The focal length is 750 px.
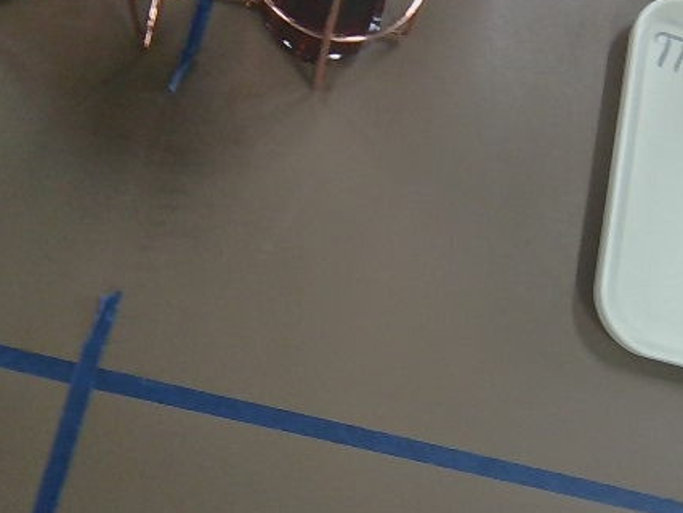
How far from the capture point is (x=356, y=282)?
15.02 inches

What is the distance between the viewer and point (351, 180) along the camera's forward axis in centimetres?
39.4

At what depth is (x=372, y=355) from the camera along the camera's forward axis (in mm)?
374

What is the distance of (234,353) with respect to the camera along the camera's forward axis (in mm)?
365

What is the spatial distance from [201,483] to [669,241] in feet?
0.925

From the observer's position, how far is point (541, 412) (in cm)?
37.9

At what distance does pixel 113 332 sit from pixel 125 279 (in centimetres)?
2.6

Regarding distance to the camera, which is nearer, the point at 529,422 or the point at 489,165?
the point at 529,422

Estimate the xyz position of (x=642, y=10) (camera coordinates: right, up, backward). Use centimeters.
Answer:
(18.0, 14.8, -43.6)

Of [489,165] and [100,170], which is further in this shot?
[489,165]

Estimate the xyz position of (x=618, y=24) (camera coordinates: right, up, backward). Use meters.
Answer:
(0.167, 0.141, -0.441)

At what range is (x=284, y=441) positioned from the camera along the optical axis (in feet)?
1.177

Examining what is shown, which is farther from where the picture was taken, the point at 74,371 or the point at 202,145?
the point at 202,145

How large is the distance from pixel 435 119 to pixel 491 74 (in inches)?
1.79

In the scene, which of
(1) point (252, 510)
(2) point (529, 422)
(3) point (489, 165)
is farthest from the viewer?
(3) point (489, 165)

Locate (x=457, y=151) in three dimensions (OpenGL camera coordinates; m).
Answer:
(0.064, 0.058, -0.407)

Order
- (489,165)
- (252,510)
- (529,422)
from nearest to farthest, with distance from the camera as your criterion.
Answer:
(252,510) < (529,422) < (489,165)

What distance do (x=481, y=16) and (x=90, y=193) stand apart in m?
0.236

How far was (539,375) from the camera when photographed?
0.383 meters

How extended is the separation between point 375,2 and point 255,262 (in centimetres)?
13.9

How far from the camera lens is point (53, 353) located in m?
0.355

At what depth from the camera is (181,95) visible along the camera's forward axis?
1.285 ft

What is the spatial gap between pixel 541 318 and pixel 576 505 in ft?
0.319
